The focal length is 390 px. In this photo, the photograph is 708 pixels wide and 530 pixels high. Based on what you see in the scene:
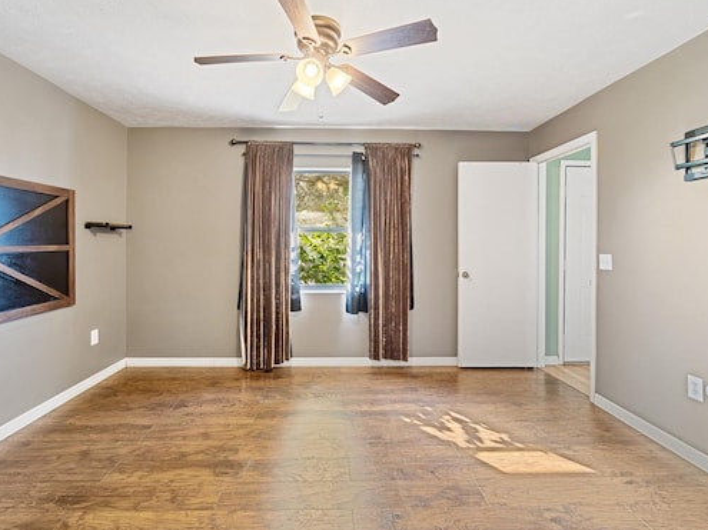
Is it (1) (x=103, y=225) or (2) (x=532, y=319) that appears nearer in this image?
(1) (x=103, y=225)

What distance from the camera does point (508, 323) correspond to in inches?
161

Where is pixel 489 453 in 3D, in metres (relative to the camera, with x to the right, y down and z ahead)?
(0.81, 1.13, 2.45)

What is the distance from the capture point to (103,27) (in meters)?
2.07

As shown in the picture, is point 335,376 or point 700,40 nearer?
point 700,40

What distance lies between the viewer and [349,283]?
4015 millimetres

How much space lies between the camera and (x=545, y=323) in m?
4.28

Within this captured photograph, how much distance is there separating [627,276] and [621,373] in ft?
2.32

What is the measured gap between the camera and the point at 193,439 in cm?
256

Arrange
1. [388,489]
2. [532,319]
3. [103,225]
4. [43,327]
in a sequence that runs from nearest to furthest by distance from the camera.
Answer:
[388,489] < [43,327] < [103,225] < [532,319]

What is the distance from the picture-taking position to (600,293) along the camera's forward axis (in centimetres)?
312

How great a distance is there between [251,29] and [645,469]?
3.29m

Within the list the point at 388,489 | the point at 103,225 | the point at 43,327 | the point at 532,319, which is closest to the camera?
the point at 388,489

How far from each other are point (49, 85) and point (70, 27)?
1.01 meters

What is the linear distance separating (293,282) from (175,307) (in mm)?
1254

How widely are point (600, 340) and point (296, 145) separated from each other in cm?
317

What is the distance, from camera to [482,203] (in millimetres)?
4019

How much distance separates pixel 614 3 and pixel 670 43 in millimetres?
688

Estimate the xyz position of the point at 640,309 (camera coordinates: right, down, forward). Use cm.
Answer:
(192, 29, 274)

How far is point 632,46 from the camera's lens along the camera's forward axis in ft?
7.74

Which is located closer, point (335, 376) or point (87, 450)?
point (87, 450)

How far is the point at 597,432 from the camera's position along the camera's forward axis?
9.01ft

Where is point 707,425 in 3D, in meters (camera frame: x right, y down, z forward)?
(1.95, 0.88, 2.29)
